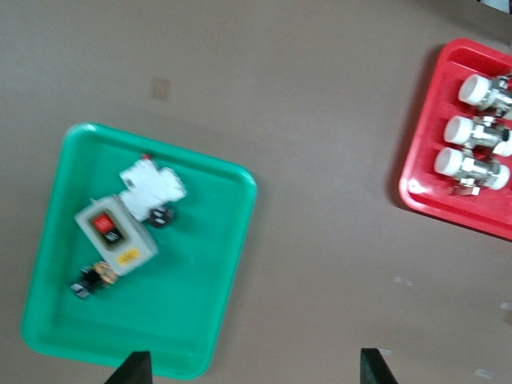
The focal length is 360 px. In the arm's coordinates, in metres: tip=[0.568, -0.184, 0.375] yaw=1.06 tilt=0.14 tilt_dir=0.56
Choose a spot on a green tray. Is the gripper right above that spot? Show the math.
Green tray: pixel (162, 309)
Where the gripper would land: (242, 228)
Error right in the image ≈ -0.125 m
Error up in the image ≈ -0.124 m
Image right, in the arm's axes = (cos(yaw), sin(yaw)) = (cos(1.06), sin(1.06)) = (0.489, 0.872)
Image up, in the arm's axes = (-sin(yaw), cos(yaw)) = (-0.872, 0.489)
Move = error right × image right + error up × image up = -0.125 × (0.489, 0.872) + (-0.124) × (-0.872, 0.489) = (0.047, -0.170) m
Target = tip + move = (0.568, -0.184) + (0.047, -0.170) = (0.615, -0.354) m
Distance to move = √(0.047² + (-0.170)²) = 0.176 m
Lined up (within 0.02 m)? 0.176 ≥ 0.02, so no
